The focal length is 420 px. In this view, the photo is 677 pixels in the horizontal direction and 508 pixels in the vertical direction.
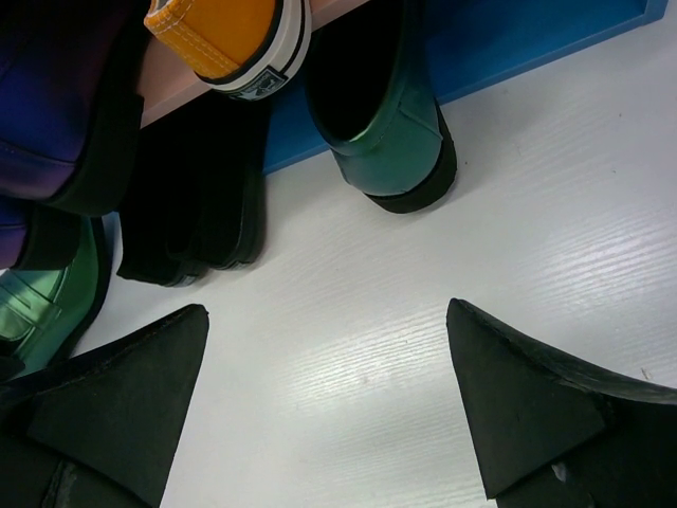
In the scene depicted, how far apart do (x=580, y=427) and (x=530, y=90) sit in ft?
0.967

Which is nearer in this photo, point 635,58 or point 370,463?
point 635,58

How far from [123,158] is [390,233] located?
7.91 inches

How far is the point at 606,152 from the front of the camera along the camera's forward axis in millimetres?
272

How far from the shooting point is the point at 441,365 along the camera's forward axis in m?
0.305

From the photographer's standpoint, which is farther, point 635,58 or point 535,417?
point 635,58

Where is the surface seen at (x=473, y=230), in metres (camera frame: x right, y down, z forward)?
(0.098, -0.020, 0.307)

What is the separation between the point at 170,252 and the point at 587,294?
0.309m

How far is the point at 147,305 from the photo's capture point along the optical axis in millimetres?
472

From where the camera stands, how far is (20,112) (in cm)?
22.8

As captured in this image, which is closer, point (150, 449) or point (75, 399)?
point (75, 399)

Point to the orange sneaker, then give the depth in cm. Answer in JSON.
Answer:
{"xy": [212, 26], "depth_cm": 18.1}

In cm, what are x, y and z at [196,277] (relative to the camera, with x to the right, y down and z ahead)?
(-14.4, 2.1, 41.6)

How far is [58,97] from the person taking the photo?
9.59 inches

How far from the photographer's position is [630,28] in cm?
27.3

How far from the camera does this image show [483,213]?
305 mm

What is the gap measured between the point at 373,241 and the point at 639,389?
0.277m

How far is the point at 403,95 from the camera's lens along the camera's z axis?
0.235m
